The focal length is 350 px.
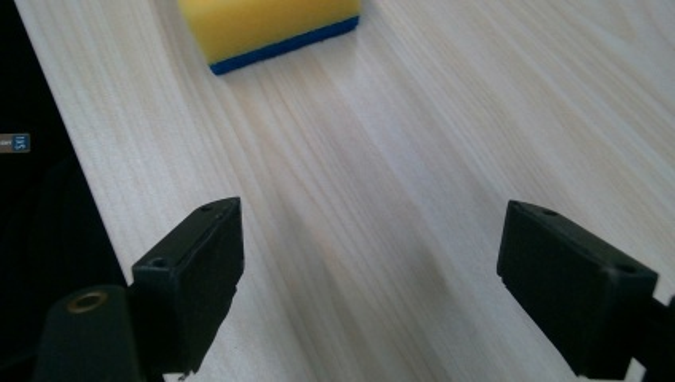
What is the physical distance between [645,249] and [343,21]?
152 mm

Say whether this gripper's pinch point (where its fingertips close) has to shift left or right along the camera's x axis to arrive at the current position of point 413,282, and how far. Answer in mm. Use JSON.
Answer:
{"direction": "right", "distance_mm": 20}

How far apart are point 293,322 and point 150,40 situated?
0.454ft

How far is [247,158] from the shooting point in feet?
0.465

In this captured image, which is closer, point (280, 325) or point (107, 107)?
point (280, 325)

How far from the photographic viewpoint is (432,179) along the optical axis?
140mm

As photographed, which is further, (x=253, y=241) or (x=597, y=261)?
(x=253, y=241)

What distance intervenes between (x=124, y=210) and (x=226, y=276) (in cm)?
7.9

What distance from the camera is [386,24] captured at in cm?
16.0

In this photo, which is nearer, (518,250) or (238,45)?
(518,250)

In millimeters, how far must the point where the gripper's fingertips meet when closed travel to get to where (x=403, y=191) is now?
32

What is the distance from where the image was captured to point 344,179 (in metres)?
0.140

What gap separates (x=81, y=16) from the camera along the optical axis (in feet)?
0.522

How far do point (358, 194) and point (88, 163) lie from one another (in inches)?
4.35

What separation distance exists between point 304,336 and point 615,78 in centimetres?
17.2

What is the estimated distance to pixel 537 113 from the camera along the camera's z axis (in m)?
0.148

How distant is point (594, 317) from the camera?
6.3 centimetres

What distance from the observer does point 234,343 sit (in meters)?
0.122

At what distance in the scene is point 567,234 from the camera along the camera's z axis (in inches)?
2.83

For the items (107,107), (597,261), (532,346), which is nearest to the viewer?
(597,261)

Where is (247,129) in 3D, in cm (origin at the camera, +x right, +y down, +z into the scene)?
(-3.7, -2.6, 14.5)

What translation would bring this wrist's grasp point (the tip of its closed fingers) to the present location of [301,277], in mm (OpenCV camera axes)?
(-22, 26, 17)

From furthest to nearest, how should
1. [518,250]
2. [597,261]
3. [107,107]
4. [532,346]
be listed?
[107,107] > [532,346] > [518,250] > [597,261]

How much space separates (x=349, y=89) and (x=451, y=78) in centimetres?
4.5

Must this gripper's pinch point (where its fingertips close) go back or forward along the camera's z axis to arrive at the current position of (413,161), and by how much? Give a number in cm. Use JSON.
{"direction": "forward", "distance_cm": 3.0}

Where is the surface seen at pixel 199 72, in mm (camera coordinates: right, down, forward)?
(-61, -52, 152)

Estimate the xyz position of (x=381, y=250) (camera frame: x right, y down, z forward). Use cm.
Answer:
(1.7, 2.3, 13.2)
